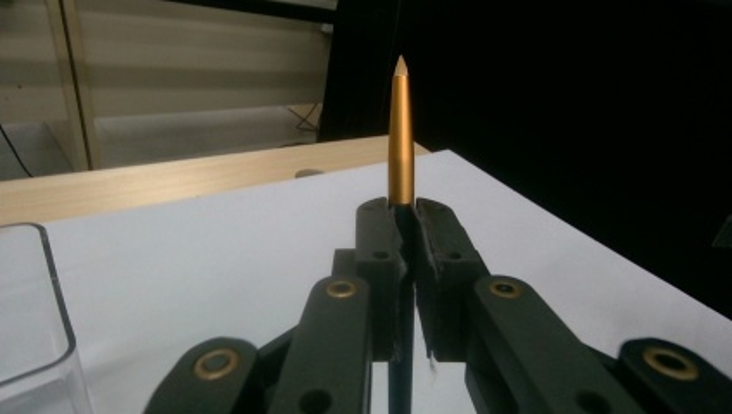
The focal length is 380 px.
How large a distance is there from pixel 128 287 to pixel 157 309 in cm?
2.9

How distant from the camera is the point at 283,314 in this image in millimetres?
266

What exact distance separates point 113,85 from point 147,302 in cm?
131.4

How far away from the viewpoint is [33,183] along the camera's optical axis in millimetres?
338

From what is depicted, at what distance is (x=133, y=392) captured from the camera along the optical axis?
0.655ft

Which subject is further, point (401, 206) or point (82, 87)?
point (82, 87)

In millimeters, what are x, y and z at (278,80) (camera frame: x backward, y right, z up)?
(-1700, -399, 578)

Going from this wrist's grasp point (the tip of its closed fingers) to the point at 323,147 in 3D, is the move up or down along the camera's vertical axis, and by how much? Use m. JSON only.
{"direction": "up", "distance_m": 0.095}

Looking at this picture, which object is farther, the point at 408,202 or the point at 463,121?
the point at 463,121

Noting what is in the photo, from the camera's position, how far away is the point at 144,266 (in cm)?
26.8

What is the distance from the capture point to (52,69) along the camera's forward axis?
1099 mm

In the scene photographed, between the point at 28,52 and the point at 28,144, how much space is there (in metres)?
0.455

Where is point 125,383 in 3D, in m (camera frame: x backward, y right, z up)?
(-0.201, -0.131, -0.096)

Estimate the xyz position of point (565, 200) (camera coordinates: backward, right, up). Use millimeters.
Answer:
(-1064, 568, 18)

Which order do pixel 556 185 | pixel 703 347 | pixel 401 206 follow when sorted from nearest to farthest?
pixel 401 206 < pixel 703 347 < pixel 556 185

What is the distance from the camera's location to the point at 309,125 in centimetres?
213.9

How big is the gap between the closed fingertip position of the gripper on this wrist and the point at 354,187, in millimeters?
329

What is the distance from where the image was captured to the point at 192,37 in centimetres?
134.1

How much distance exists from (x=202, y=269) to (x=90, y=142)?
52.63 inches

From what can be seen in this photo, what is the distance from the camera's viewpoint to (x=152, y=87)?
4.386ft

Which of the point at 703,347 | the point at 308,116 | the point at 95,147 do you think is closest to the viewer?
the point at 703,347

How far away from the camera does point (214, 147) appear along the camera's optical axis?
1.771 m

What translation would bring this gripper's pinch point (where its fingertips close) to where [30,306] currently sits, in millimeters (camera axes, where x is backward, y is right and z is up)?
(-34, -143, -32)

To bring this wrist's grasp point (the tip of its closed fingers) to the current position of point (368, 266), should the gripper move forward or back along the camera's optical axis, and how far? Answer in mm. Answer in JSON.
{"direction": "back", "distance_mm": 36}

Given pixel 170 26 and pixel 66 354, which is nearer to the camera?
pixel 66 354

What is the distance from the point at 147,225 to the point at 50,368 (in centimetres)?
20.1

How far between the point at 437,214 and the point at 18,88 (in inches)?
56.78
